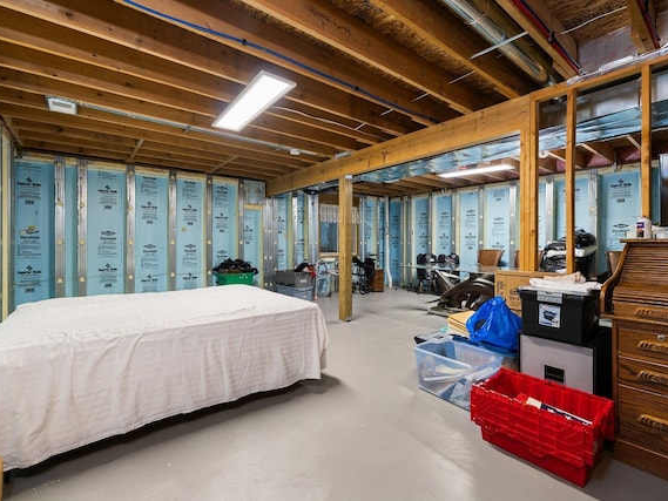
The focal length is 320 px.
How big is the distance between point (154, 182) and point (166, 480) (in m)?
5.42

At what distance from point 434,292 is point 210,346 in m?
6.81

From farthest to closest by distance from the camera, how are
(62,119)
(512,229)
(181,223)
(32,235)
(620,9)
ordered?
1. (512,229)
2. (181,223)
3. (32,235)
4. (62,119)
5. (620,9)

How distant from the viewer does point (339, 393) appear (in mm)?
2770

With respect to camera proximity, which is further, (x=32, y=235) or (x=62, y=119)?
(x=32, y=235)

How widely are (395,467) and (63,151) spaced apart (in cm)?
627

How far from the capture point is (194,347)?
2.21m

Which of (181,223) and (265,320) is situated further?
(181,223)

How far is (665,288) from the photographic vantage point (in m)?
1.88

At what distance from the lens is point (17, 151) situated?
4.72m

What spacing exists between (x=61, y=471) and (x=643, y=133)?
4398 millimetres

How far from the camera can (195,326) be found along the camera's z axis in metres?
2.23

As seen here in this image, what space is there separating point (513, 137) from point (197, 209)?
5.46 meters

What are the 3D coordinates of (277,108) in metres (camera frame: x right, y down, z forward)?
(-0.64, -1.59, 3.57)

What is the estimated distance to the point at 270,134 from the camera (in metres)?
4.47

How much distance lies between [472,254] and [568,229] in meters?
5.38

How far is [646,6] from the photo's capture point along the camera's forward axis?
205 cm

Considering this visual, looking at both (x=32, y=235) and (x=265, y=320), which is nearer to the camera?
(x=265, y=320)

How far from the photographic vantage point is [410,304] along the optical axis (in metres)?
6.85

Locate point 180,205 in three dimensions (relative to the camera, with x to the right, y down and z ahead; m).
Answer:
(-3.00, -0.87, 6.14)

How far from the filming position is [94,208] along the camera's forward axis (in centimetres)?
532

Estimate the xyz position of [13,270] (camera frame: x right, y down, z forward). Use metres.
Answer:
(-4.78, 0.30, 4.62)

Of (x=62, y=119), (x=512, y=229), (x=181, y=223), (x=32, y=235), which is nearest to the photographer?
(x=62, y=119)
